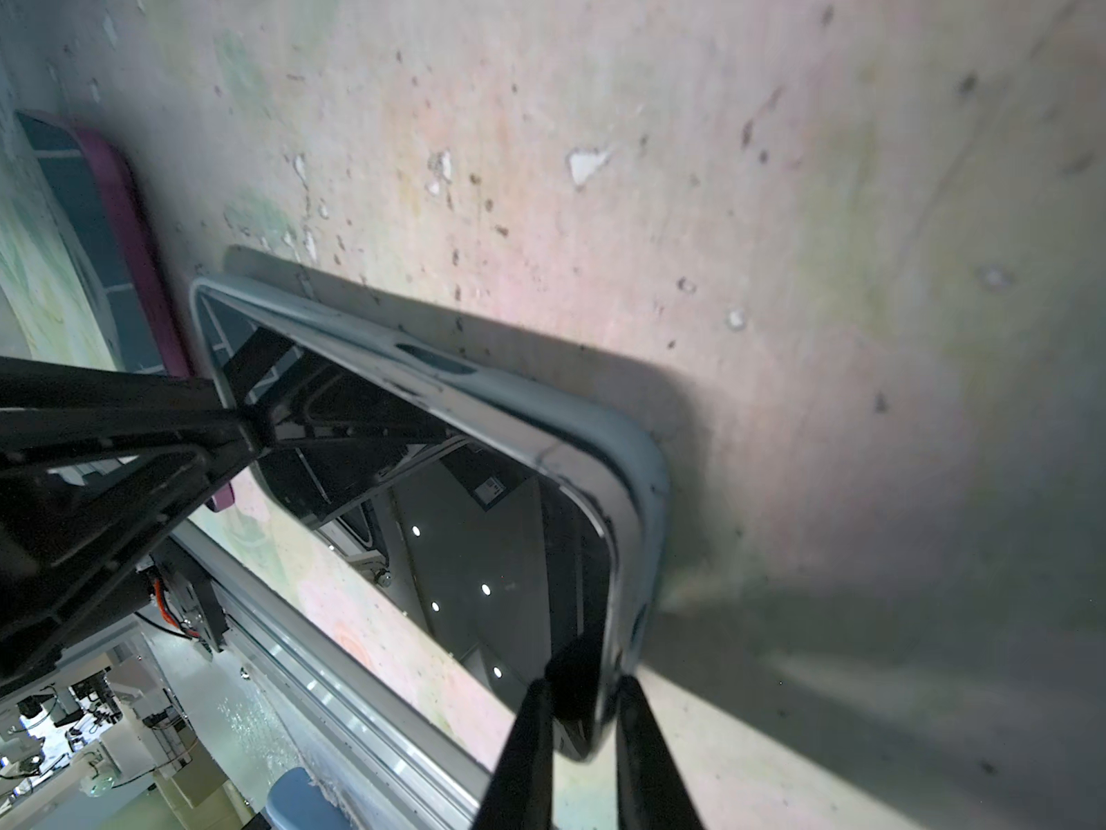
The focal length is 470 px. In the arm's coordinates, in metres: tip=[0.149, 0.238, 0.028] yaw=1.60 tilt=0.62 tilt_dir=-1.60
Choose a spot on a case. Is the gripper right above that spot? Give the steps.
Case: pixel (646, 503)
Spot straight below the gripper: (572, 701)
Gap right in the image ≈ 0.008 m
Gap up in the image ≈ 0.043 m
Image right, in the arm's axes = (cos(yaw), sin(yaw)) = (cos(1.60), sin(1.60)) = (-0.029, 1.000)
Image up, in the arm's axes = (-sin(yaw), cos(yaw)) = (-1.000, -0.029)
Move = gap right * image right + gap up * image up = 0.008 * (-0.029, 1.000) + 0.043 * (-1.000, -0.029) = (-0.043, 0.007) m
New position = tip + move = (0.149, 0.238) + (-0.043, 0.007) = (0.106, 0.245) m
Length of the move = sqrt((-0.043)^2 + 0.007^2) = 0.044 m
Lined up (within 0.02 m)? 0.044 >= 0.02, so no
